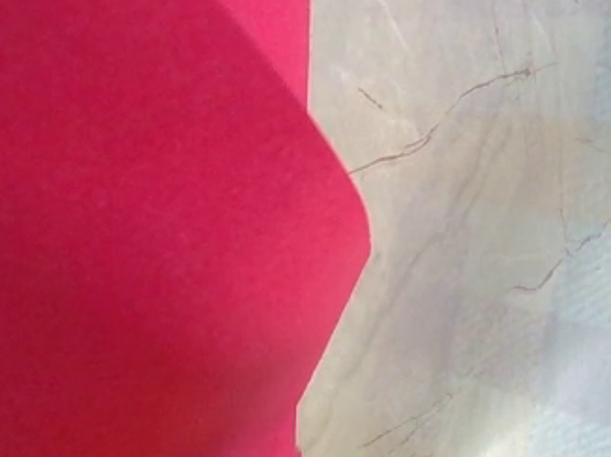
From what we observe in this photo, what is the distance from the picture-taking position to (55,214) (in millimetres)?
65

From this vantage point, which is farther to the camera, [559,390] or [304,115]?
[559,390]

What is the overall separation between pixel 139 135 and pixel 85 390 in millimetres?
26

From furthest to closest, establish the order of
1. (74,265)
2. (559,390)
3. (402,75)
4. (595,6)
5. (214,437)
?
(559,390), (595,6), (402,75), (214,437), (74,265)

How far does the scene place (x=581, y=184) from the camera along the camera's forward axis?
0.605 ft

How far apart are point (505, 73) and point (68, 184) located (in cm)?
9.5

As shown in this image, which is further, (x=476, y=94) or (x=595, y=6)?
(x=595, y=6)

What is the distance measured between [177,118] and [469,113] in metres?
0.07

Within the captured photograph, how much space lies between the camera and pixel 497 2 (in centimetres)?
13.0

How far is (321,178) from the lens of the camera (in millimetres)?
95

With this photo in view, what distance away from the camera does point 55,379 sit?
68mm

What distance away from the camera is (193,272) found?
0.260 feet

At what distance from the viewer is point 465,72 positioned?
0.13 m

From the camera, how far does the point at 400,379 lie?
129 mm

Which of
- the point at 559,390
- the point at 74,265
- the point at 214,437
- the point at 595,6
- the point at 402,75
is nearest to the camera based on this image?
the point at 74,265

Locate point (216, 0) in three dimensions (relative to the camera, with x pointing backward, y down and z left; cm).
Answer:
(-7.7, -2.3, 0.9)

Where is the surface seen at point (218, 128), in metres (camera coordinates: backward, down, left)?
(-0.079, -0.011, 0.009)

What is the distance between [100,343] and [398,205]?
0.06m

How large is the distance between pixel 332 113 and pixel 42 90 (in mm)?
45

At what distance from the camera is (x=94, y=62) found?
66 mm

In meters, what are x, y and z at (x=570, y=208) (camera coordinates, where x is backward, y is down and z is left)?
(-0.181, -0.004, -0.061)

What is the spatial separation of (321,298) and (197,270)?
0.03m

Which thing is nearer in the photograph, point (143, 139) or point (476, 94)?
point (143, 139)
